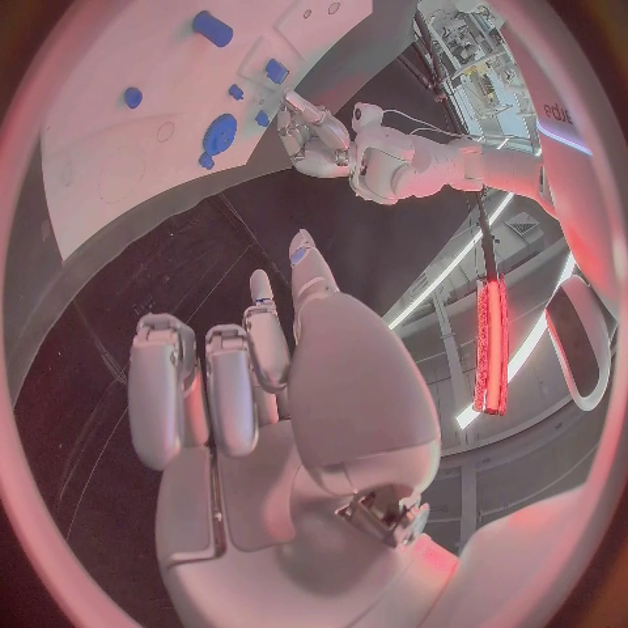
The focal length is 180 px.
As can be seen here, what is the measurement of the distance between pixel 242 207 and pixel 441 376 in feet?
10.220

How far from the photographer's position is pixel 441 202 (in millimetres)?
1014

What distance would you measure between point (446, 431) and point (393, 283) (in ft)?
6.969

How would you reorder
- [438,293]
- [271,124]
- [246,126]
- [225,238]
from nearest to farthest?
[246,126] → [271,124] → [225,238] → [438,293]

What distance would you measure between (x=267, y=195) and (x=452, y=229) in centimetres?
143.6

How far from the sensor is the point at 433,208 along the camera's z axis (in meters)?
1.035

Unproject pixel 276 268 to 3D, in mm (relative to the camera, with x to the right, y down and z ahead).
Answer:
(-179, -200, 970)

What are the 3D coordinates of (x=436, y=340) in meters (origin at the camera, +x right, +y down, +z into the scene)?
(2.025, 0.350, 2.358)

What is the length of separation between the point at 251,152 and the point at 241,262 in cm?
56.8

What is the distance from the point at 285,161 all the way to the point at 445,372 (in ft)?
9.963

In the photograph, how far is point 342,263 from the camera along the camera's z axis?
115.0 cm

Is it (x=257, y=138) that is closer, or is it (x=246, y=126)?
(x=246, y=126)

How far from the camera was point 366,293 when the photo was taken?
1.279m

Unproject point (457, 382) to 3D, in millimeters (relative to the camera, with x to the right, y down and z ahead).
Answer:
(1844, 690, 1665)

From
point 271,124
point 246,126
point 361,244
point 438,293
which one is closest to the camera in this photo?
point 246,126

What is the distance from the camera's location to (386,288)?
1275 millimetres

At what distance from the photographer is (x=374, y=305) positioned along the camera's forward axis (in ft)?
4.340

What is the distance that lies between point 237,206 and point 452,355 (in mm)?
2684

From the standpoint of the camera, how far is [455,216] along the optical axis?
107.2cm

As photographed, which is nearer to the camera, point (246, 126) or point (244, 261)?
point (246, 126)

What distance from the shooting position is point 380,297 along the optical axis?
1.305 metres

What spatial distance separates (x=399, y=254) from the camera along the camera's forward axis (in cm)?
116.7

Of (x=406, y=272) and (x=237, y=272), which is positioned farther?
(x=406, y=272)
